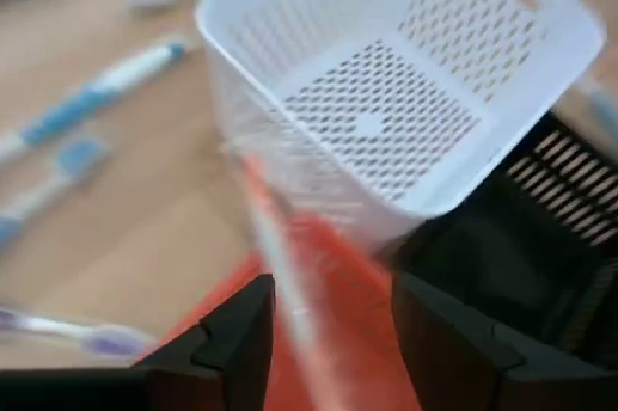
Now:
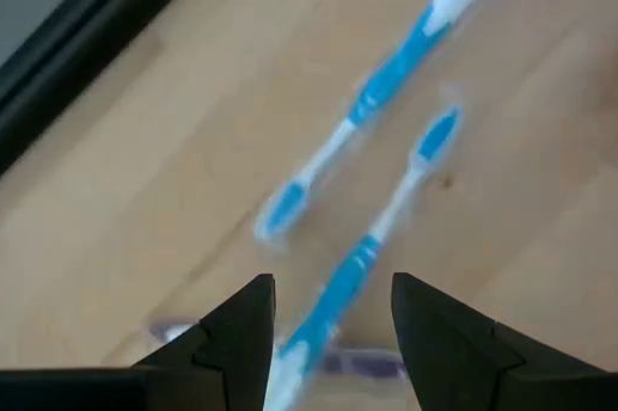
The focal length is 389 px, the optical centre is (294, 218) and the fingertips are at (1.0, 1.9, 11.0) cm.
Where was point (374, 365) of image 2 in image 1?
out of view
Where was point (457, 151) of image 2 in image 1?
[94, 172]
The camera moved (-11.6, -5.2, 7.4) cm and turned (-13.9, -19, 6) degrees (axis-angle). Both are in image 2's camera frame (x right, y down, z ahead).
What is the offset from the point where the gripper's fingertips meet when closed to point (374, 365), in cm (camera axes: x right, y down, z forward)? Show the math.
Same point in image 1: out of view, so can't triangulate
Estimated depth ≈ 15.0 cm
Right of the camera = (x - centre x) * depth / focal length = (374 - 294) * 15.0 / 389 = 3.1 cm
Down from the camera = (y - centre y) * depth / focal length = (365 - 218) * 15.0 / 389 = 5.7 cm
Offset = (right, down, depth) - fingertips = (3.1, 5.7, 15.0) - (1.0, 1.9, 11.0) = (2.1, 3.8, 4.0) cm
Between the fingers? no
